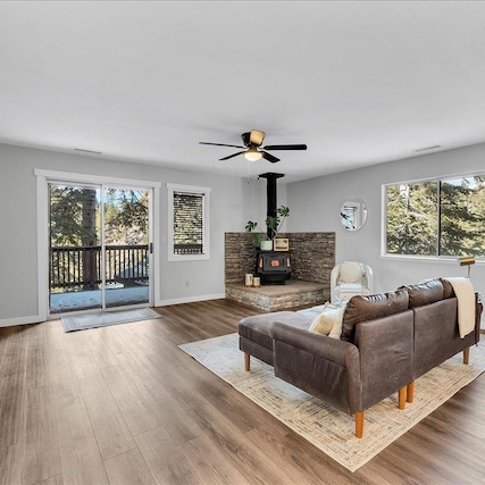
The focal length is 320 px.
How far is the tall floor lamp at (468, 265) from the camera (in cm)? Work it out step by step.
Edges: (467, 255), (467, 278)
Physical size ~ 25.2 cm
Apparent size = 278 - 255 = 23 px
Depth = focal length * physical size / apparent size = 320 * 25.2 / 23 = 350.6 cm
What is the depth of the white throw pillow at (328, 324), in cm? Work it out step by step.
Edges: (309, 327), (342, 327)
Physical size ~ 22.7 cm
Apparent size = 342 - 309 = 33 px
Depth = focal length * physical size / apparent size = 320 * 22.7 / 33 = 220.1 cm
